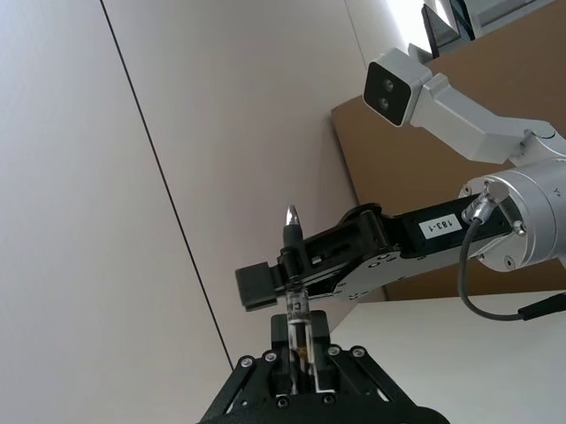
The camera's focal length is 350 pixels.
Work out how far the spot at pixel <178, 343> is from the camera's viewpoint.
About 50.0 centimeters
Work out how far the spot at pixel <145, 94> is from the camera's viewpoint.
About 55.1 centimeters
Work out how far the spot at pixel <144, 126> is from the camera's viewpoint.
About 53.8 centimeters
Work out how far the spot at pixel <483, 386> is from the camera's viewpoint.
About 51.9 centimeters
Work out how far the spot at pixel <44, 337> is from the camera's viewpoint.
About 38.0 centimeters
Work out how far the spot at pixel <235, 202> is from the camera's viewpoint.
About 65.3 centimeters
